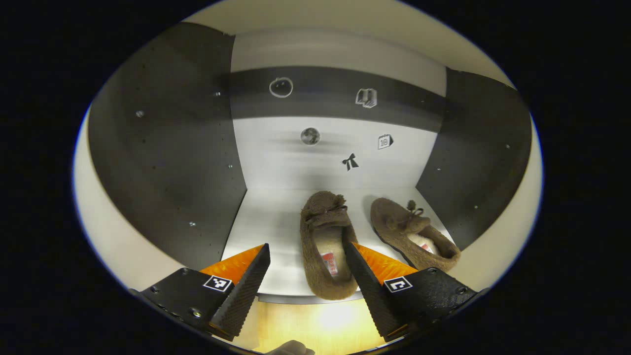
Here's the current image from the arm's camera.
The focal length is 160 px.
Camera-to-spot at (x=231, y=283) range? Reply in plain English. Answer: Its depth is about 2.5 in.
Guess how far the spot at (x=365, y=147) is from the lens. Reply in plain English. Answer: About 13.2 in from the camera.
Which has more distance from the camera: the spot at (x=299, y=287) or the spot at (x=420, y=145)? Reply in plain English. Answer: The spot at (x=420, y=145), by depth.
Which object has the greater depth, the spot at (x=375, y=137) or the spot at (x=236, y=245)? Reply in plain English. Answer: The spot at (x=375, y=137), it's more distant.
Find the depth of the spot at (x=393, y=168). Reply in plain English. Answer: About 14.9 in.
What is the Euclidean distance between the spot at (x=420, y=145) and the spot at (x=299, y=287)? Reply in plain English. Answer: Looks like 17.5 in.
